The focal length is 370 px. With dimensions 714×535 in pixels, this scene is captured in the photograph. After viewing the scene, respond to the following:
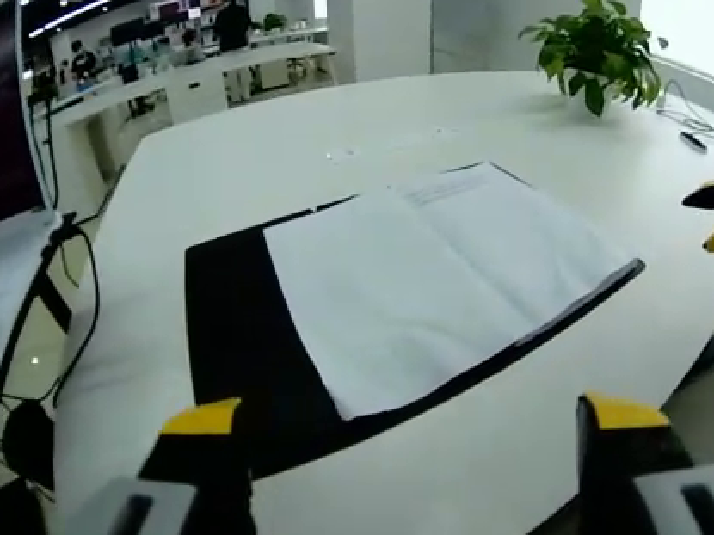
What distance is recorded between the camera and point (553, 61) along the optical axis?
28.85 inches

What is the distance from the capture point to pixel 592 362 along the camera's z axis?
257 mm

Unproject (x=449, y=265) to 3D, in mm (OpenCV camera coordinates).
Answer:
(95, -1, 362)

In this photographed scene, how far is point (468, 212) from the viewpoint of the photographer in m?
0.43

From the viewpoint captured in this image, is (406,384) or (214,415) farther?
(406,384)

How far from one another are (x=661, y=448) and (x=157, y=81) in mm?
2838

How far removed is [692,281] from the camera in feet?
0.97

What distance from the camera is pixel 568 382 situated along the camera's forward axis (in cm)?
24.9

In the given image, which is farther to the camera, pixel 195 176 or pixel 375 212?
pixel 195 176

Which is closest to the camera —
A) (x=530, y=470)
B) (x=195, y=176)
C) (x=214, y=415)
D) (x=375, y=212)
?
(x=214, y=415)

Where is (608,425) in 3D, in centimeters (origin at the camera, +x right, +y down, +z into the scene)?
(6.9, 4.8, 7.8)

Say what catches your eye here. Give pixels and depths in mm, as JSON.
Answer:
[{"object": "plant", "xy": [599, 50], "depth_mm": 622}]

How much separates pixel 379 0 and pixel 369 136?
7.881ft

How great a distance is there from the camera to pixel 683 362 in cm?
22.8

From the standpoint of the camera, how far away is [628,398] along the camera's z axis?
0.729 ft

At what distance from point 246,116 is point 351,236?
688mm

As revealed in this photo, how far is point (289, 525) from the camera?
0.20 m

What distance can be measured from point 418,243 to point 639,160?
0.56 meters
